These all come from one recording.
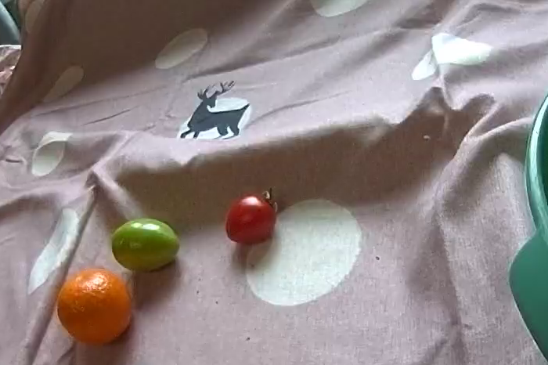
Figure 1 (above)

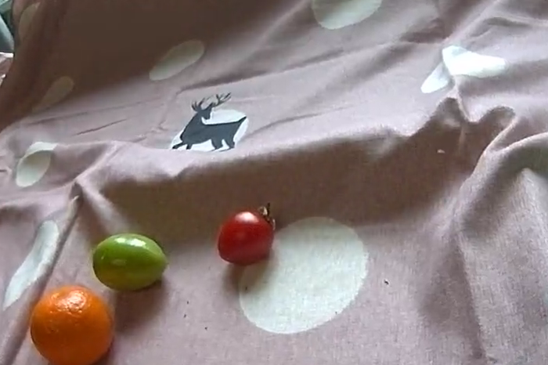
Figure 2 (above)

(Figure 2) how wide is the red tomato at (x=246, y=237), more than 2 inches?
no
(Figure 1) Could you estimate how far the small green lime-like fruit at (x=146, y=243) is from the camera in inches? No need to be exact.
11 inches or so.
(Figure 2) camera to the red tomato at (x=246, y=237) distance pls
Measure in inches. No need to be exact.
Looks like 10 inches.
